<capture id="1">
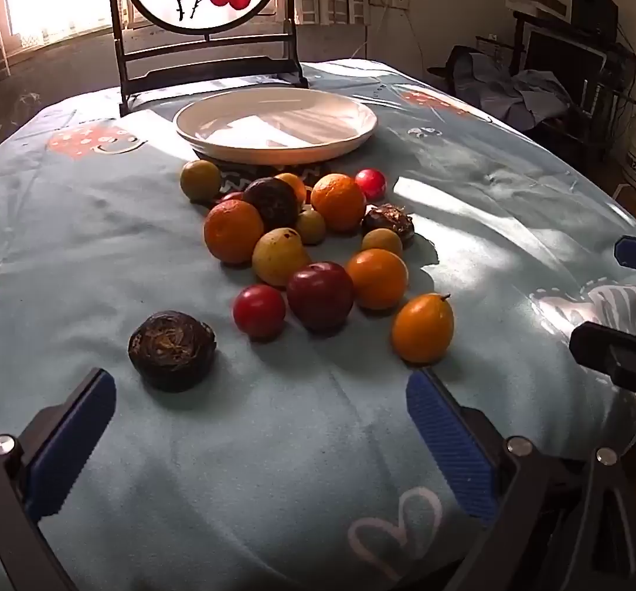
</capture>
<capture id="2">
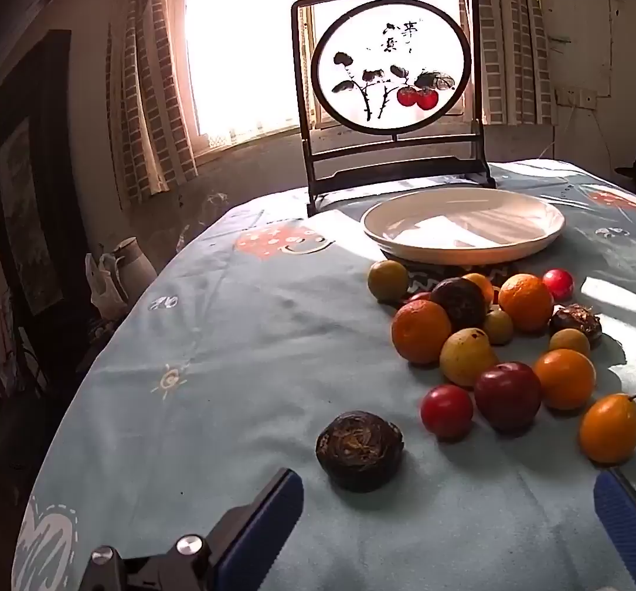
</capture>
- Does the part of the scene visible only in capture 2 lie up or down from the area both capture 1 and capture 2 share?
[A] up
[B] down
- A
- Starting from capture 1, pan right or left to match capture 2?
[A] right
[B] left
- B
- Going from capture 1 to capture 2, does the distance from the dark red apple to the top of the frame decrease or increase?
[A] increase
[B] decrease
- A
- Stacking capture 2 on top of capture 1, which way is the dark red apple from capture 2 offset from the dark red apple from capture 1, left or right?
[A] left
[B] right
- B
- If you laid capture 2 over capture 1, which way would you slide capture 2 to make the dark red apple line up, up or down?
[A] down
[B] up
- B
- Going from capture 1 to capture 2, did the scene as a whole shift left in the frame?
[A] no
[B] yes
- A
